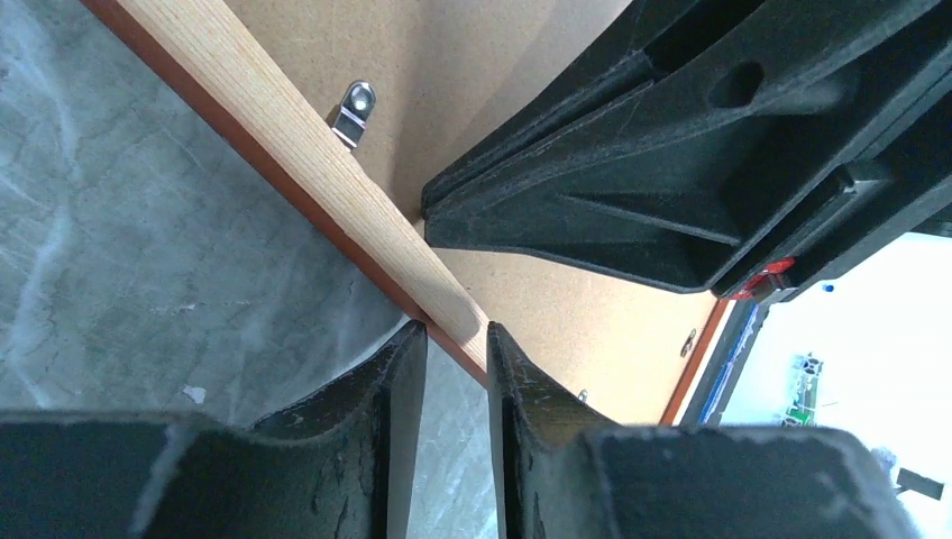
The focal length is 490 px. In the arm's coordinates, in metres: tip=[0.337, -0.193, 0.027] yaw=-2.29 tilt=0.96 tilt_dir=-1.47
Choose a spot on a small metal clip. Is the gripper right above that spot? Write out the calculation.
Small metal clip: pixel (348, 124)
Going straight down, the gripper lands at: (454, 329)
Gap right in the picture ~ -0.031 m
Gap up in the picture ~ 0.059 m
Picture right, in the arm's axes = (cos(yaw), sin(yaw)) = (cos(-2.29), sin(-2.29)) = (-0.659, -0.752)
Picture up, in the arm's axes = (-sin(yaw), cos(yaw)) = (0.752, -0.659)
Move = gap right * picture right + gap up * picture up = -0.031 * (-0.659, -0.752) + 0.059 * (0.752, -0.659) = (0.065, -0.016) m
Target = tip + move = (0.337, -0.193) + (0.065, -0.016) = (0.402, -0.209) m
Distance to move = sqrt(0.065**2 + (-0.016)**2) = 0.067 m
Lined up (within 0.02 m)? 0.067 >= 0.02, so no
